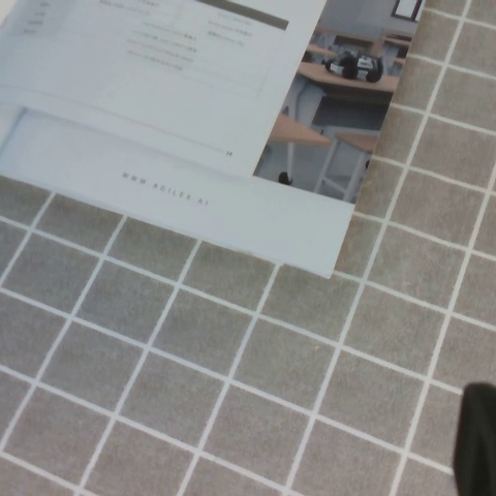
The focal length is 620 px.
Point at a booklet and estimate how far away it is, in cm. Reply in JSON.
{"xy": [175, 191], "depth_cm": 36.6}
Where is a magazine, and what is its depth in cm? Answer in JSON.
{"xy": [340, 115], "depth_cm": 37.7}
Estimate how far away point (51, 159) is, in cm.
37.7
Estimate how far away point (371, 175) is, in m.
0.373
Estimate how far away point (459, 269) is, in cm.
34.8
